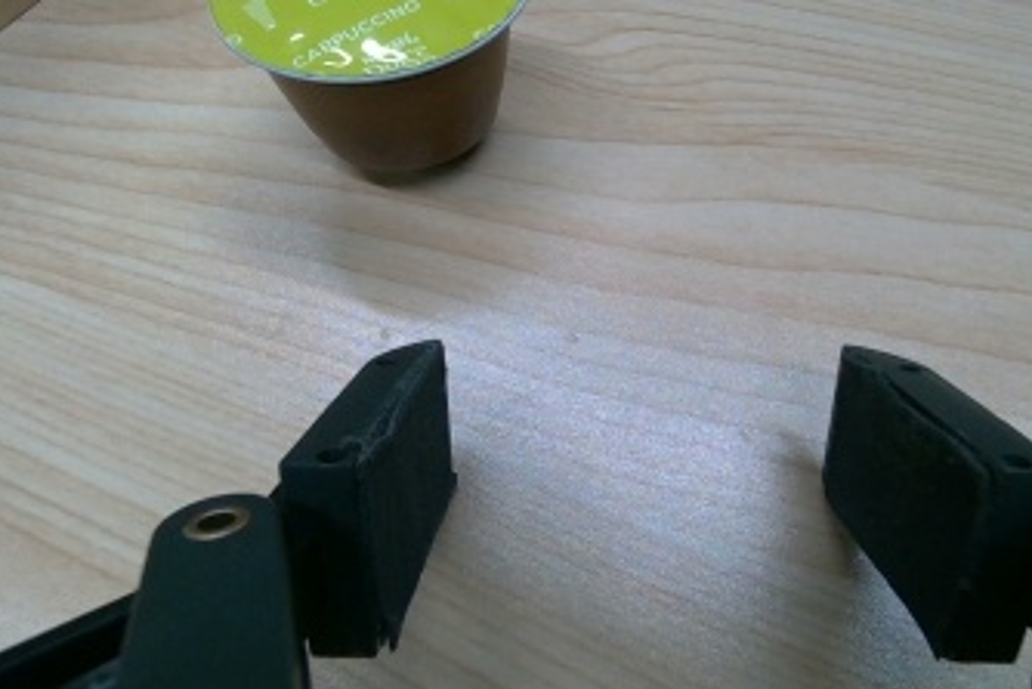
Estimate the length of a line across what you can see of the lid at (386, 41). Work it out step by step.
True size ≈ 4.2 cm
Edge pixels: (227, 41), (486, 41)
Size in pixels = 486 − 227 = 259 px
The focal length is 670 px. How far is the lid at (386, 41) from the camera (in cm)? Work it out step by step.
Distance = focal length × true size ÷ size in pixels = 670 × 4.2 ÷ 259 = 10.9 cm
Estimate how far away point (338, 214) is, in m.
0.134
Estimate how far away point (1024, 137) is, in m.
0.146
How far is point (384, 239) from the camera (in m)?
0.131
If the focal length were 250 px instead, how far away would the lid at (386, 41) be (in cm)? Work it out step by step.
Distance = focal length × true size ÷ size in pixels = 250 × 4.2 ÷ 259 = 4.1 cm
